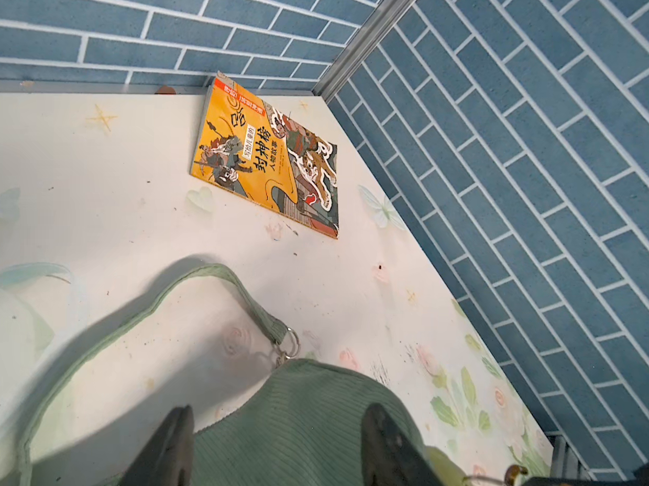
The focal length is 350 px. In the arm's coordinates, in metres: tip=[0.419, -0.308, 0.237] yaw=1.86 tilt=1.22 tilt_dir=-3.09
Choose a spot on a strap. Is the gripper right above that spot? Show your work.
Strap: at (272, 326)
Going straight down, the gripper lands at: (97, 475)
Offset right in the picture ~ 0.138 m
Offset up in the picture ~ 0.126 m
Picture right, in the arm's axes = (cos(yaw), sin(yaw)) = (cos(1.86), sin(1.86)) = (-0.285, 0.958)
Picture up, in the arm's axes = (-sin(yaw), cos(yaw)) = (-0.958, -0.285)
Move = offset right * picture right + offset up * picture up = 0.138 * (-0.285, 0.958) + 0.126 * (-0.958, -0.285) = (-0.160, 0.096) m
New position = tip + move = (0.419, -0.308) + (-0.160, 0.096) = (0.259, -0.212) m
Length of the move = sqrt((-0.160)**2 + 0.096**2) = 0.187 m
Lined up (within 0.02 m)? 0.187 >= 0.02, so no
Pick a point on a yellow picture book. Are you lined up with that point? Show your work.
Yellow picture book: at (258, 154)
Going straight down, the gripper lands at: (97, 475)
Offset right in the picture ~ 0.101 m
Offset up in the picture ~ 0.340 m
Picture right, in the arm's axes = (cos(yaw), sin(yaw)) = (cos(1.86), sin(1.86)) = (-0.285, 0.958)
Picture up, in the arm's axes = (-sin(yaw), cos(yaw)) = (-0.958, -0.285)
Move = offset right * picture right + offset up * picture up = 0.101 * (-0.285, 0.958) + 0.340 * (-0.958, -0.285) = (-0.355, 0.000) m
New position = tip + move = (0.419, -0.308) + (-0.355, 0.000) = (0.064, -0.308) m
Length of the move = sqrt((-0.355)**2 + 0.000**2) = 0.355 m
Lined up (within 0.02 m)? 0.355 >= 0.02, so no
